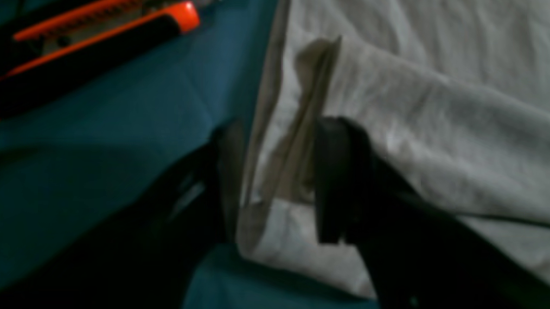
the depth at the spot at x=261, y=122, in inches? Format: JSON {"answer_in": 6.1}
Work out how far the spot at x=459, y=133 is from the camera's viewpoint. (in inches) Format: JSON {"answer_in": 6.4}
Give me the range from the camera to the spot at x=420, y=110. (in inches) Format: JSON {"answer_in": 6.3}
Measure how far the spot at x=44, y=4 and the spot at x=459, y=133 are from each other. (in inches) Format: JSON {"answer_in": 8.7}
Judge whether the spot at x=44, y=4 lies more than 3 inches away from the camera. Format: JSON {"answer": true}
